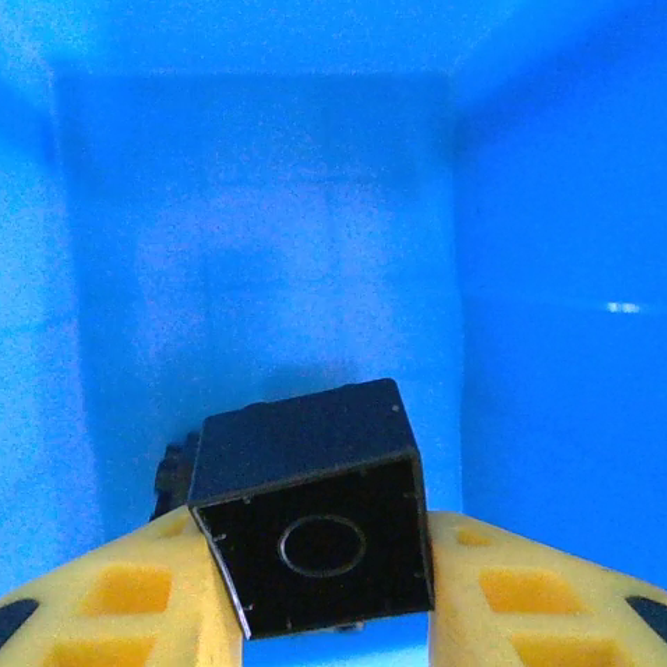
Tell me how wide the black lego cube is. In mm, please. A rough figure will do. About 32 millimetres
